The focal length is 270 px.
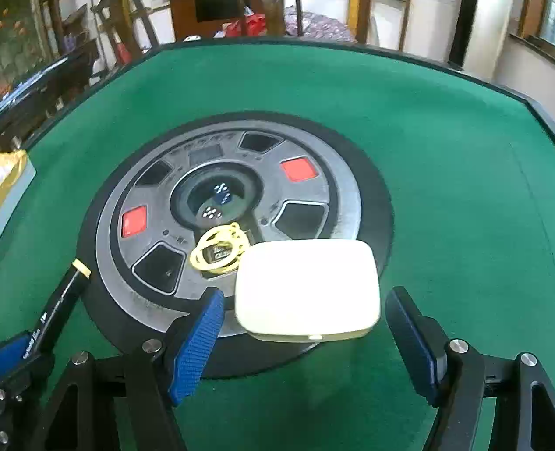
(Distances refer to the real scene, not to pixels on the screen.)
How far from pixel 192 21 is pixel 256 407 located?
2590mm

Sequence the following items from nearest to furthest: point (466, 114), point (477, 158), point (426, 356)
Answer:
point (426, 356), point (477, 158), point (466, 114)

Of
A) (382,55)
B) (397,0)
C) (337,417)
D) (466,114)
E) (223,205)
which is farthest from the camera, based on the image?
(397,0)

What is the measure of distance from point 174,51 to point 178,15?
2.054 m

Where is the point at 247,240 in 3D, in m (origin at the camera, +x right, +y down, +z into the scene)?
(-0.017, 0.009, 0.150)

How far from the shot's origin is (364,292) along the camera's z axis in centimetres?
10.3

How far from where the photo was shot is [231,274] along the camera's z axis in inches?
5.55

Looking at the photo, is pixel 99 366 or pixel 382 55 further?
pixel 382 55

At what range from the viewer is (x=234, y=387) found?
0.351 ft

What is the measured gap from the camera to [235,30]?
150.5 cm

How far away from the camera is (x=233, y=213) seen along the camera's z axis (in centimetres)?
16.7

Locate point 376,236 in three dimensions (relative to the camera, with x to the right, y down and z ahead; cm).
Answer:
(5.8, 0.7, 15.0)

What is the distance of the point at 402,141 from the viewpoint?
0.210 meters

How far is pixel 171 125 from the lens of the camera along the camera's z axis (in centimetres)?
24.9

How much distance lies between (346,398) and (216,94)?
0.312 meters

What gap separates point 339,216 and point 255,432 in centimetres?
12.8

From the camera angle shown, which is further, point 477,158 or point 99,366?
point 477,158

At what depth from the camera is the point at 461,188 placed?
6.81 inches

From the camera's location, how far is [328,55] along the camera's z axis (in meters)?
0.368

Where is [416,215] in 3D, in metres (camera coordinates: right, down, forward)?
(0.091, -0.006, 0.160)

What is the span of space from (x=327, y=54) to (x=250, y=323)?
1.396 feet

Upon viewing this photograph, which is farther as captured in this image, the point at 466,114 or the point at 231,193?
the point at 466,114

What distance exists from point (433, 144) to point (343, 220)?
0.134 meters
